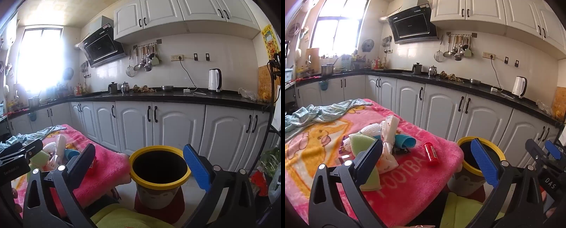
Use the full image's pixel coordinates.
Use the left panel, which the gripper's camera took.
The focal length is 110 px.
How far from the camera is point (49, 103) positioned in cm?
134.1

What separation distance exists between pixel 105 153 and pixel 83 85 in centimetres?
215.1

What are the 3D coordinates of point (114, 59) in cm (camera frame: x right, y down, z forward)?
(-41.2, -92.0, 159.0)

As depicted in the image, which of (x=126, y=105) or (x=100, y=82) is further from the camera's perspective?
(x=100, y=82)

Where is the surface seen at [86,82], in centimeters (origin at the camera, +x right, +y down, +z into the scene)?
(-118.2, -73.3, 214.4)

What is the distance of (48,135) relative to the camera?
0.56 m

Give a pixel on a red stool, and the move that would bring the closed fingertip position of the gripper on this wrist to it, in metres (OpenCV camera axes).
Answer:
[177,201], offset (0.203, 0.429, 0.282)

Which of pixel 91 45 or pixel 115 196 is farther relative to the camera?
pixel 91 45

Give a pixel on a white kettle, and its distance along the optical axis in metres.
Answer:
[215,80], 0.792 metres

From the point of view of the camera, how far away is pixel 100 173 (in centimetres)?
30.0

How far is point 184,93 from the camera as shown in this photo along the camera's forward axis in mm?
915

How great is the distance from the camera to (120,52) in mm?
1382

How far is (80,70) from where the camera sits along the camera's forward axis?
7.108 ft

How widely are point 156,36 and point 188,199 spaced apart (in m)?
1.77

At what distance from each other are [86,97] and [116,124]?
67.6cm

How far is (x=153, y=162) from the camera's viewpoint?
1.772ft

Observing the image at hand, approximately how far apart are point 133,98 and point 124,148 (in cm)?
57.9

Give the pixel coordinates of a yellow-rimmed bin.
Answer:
(158, 183)

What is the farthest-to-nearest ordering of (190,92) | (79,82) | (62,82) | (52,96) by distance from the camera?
(79,82)
(62,82)
(52,96)
(190,92)

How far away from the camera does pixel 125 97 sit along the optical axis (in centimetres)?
92.6
